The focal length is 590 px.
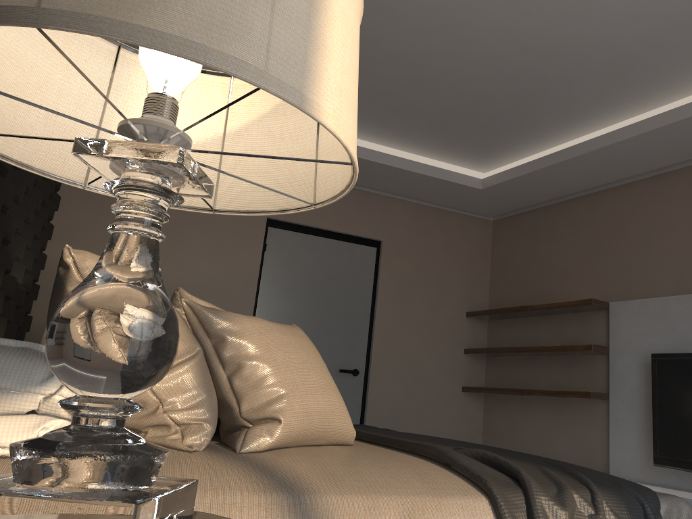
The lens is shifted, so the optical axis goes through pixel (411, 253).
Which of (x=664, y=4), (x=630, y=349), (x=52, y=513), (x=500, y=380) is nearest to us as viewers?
(x=52, y=513)

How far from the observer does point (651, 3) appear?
281cm

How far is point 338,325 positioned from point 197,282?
45.3 inches

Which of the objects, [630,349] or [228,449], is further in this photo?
[630,349]

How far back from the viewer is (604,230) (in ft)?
15.0

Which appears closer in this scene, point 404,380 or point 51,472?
point 51,472

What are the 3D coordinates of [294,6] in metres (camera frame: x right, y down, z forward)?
(-0.11, -0.23, 0.56)

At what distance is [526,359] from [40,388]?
4188 millimetres

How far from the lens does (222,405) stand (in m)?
1.55

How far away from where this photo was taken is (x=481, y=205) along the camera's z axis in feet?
17.2

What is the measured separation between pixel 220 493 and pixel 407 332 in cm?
391

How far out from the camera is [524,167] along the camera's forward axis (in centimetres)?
451

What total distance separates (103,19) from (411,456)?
4.80 feet

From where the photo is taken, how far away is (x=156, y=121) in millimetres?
641

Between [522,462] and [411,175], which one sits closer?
[522,462]

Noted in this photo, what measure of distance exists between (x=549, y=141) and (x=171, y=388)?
11.5 feet

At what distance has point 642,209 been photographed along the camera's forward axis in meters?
4.34

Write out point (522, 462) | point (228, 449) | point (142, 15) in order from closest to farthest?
point (142, 15) < point (228, 449) < point (522, 462)

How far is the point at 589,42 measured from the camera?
3.15 meters

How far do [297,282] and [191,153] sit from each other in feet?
12.9

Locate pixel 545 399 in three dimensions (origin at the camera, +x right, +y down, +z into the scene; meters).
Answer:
(1.06, 1.15, 4.70)

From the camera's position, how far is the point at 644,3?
111 inches

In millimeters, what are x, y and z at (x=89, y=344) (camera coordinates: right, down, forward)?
(-303, 86, 559)
